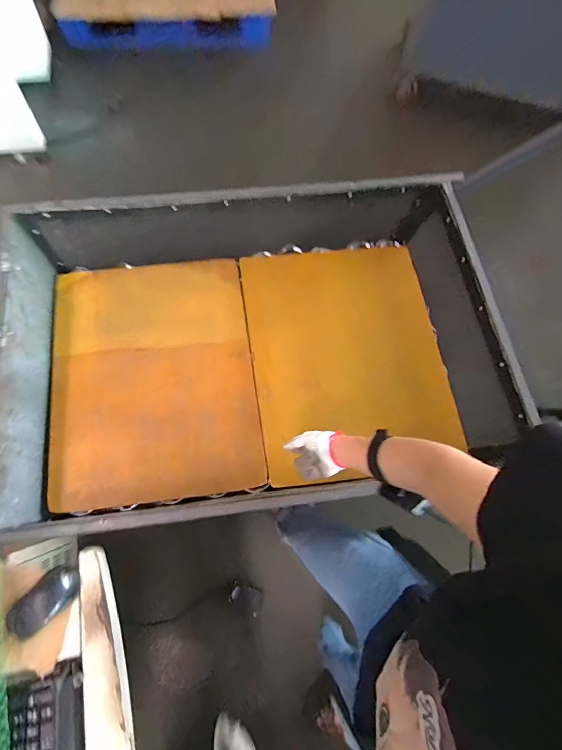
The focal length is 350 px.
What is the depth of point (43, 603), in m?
0.53
